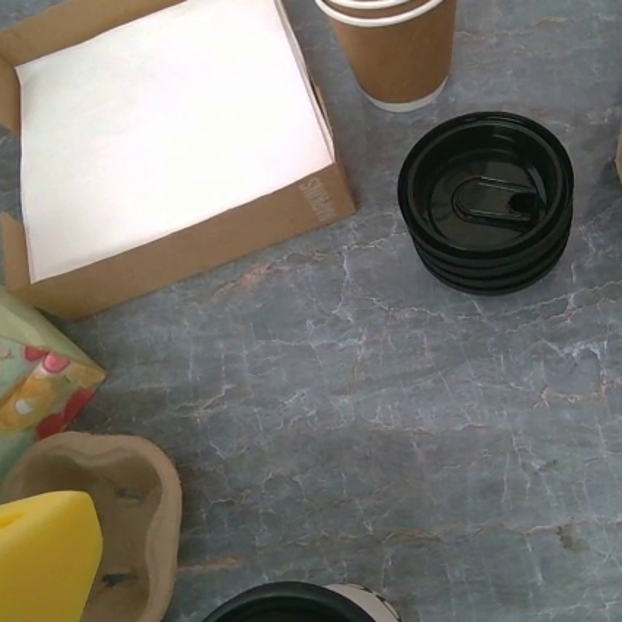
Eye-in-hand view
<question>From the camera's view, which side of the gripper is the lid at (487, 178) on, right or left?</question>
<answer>Right.</answer>
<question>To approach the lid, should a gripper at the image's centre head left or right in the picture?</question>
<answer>Right.</answer>
